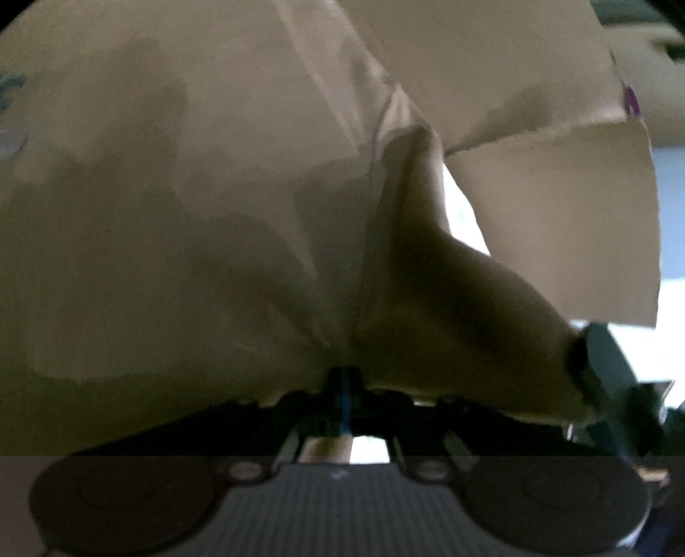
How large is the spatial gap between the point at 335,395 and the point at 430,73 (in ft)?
0.819

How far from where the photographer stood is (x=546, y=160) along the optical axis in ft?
0.637

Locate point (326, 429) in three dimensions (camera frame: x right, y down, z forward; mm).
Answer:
(-4, 42, 94)

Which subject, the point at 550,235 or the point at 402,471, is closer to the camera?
the point at 402,471

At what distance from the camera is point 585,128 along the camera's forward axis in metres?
0.161

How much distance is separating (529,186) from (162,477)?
288 millimetres

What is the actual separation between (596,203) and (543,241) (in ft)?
0.224

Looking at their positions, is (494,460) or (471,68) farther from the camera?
(471,68)

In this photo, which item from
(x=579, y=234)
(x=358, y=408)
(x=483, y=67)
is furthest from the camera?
(x=579, y=234)

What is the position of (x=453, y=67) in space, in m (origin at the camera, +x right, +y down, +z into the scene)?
(0.091, -0.184, 0.191)

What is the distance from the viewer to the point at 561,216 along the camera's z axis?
0.706ft

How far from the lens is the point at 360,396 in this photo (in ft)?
0.345

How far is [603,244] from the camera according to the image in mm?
204

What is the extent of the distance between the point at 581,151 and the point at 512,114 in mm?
63

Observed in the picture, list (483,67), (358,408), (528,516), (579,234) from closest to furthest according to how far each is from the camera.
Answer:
(528,516) → (358,408) → (483,67) → (579,234)

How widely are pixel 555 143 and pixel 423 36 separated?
135 mm

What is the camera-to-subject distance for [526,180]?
8.54 inches

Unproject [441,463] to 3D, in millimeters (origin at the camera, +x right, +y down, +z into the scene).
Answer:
(22, 35, 58)

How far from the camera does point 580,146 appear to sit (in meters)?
0.169

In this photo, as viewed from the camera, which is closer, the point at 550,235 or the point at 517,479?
the point at 517,479

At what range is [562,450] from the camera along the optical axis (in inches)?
2.20

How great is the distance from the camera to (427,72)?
20.4 centimetres

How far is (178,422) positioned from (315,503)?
0.048 m
